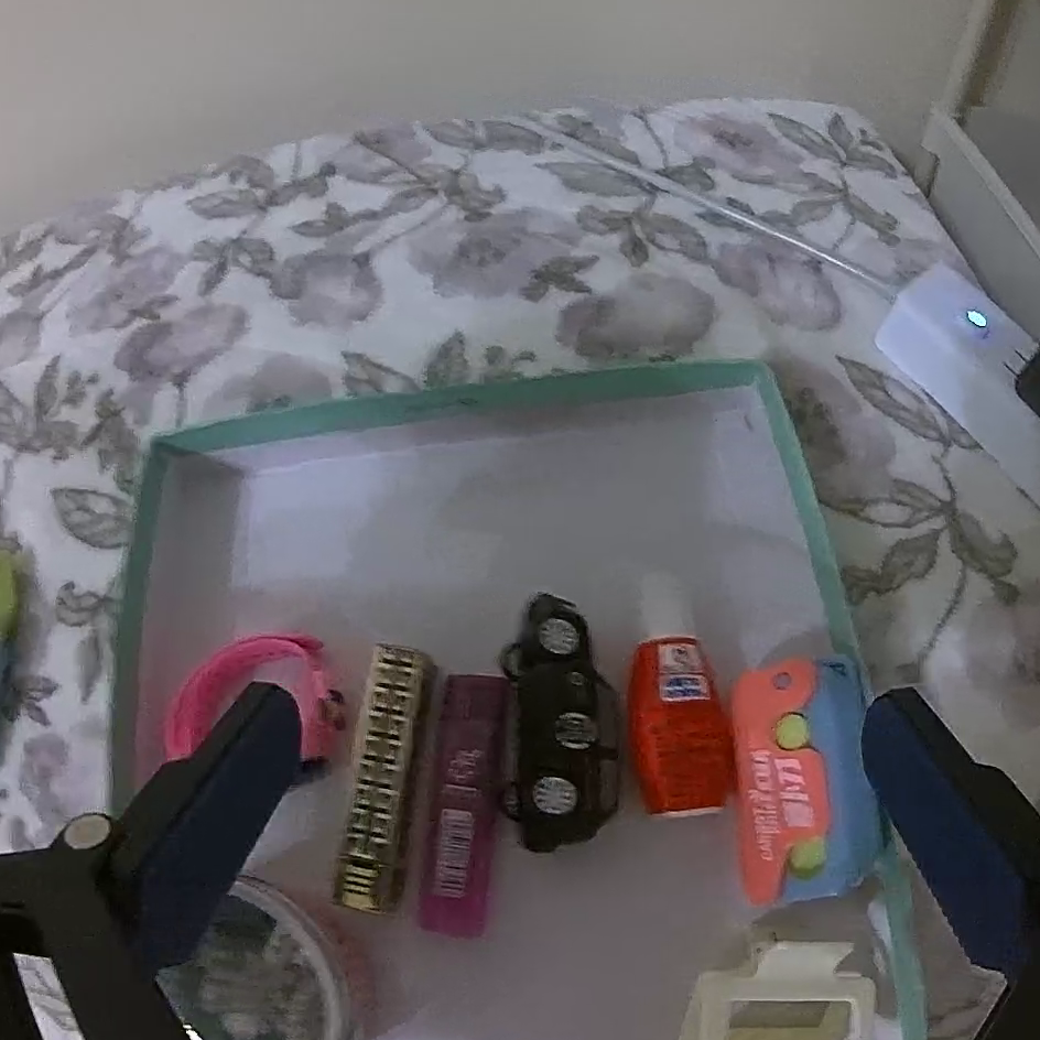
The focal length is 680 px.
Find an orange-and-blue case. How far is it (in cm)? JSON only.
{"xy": [801, 777], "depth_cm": 16.8}
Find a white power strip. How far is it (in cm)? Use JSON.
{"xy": [972, 375], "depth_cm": 24.4}
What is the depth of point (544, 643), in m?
0.180
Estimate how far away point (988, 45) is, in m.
0.345
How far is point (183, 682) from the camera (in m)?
0.203
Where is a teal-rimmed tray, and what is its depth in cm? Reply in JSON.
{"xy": [806, 485], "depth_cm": 21.1}
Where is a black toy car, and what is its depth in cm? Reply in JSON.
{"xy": [559, 722], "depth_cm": 17.4}
